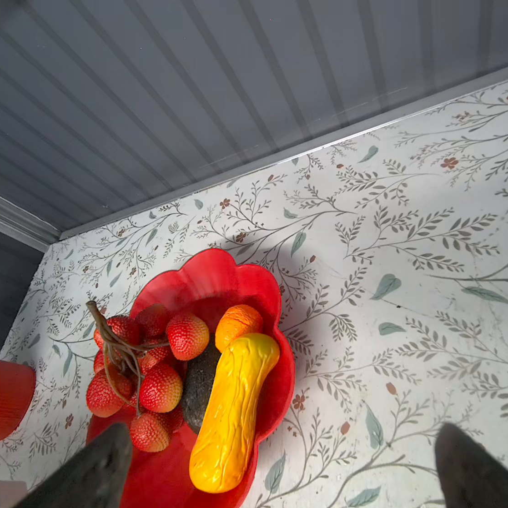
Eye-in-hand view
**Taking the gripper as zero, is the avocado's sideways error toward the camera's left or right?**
Left.

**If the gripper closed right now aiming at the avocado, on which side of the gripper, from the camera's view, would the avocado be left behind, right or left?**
Left.

